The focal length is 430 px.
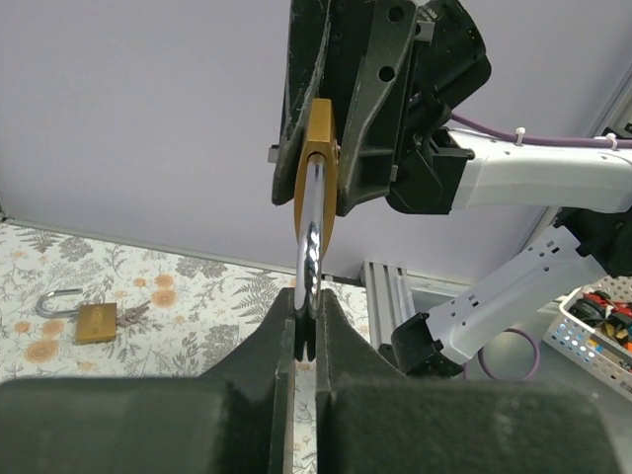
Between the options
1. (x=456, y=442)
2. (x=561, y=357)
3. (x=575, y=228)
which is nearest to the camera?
(x=456, y=442)

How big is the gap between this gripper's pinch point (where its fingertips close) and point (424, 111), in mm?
220

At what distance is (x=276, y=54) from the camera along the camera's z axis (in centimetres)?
63.9

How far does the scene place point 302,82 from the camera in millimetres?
215

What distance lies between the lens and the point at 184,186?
771mm

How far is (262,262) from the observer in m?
0.865

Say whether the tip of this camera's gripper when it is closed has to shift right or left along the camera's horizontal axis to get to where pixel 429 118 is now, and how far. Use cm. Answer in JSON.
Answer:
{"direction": "right", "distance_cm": 8.8}

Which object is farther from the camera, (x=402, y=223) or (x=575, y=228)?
(x=402, y=223)

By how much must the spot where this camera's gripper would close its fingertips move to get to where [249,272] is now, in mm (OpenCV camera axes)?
(-120, 44, 631)

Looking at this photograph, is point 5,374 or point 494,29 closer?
point 5,374

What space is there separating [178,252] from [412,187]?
0.579 m

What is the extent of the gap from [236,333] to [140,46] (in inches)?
18.07

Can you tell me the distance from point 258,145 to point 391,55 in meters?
0.532

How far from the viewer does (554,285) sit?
0.454m

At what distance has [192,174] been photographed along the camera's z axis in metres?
0.757

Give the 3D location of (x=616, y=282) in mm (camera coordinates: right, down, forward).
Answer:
(642, 98, 900)

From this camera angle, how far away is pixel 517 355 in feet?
2.429

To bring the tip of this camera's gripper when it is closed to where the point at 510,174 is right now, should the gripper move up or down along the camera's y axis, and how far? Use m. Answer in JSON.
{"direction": "up", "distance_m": 0.074}

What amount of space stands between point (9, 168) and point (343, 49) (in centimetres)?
77.6

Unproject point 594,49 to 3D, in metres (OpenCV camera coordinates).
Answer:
(0.405, -0.272, 0.615)

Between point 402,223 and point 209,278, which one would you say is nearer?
point 209,278

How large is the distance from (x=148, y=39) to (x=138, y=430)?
2.344ft

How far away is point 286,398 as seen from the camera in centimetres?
6.2

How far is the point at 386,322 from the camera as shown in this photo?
743 millimetres

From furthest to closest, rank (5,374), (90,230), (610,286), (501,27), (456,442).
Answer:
(610,286) > (90,230) > (501,27) > (5,374) > (456,442)

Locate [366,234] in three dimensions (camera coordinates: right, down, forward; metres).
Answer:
(0.099, -0.005, 0.833)

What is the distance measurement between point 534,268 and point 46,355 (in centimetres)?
62.4
